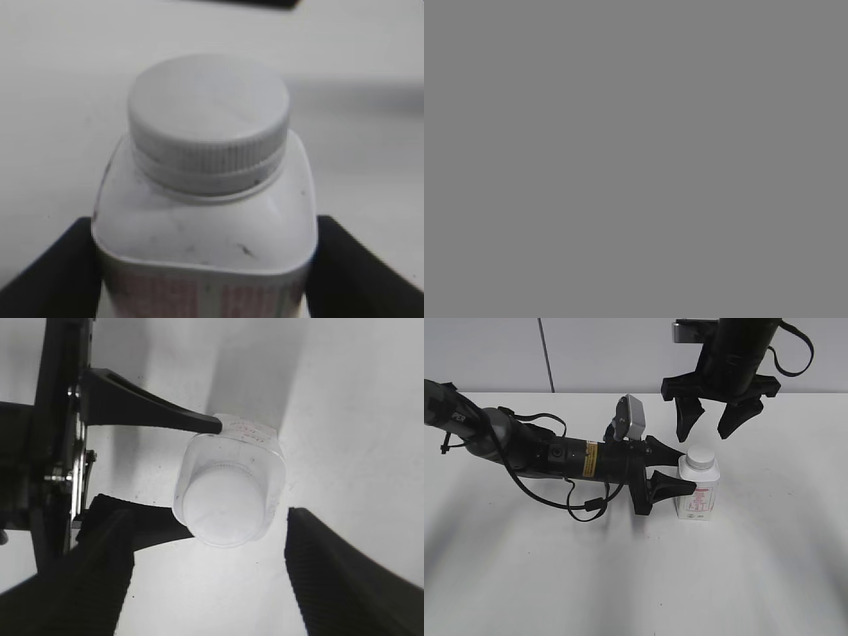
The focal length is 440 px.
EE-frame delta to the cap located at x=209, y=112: 0.001 m to the right, 0.040 m up and 0.012 m back
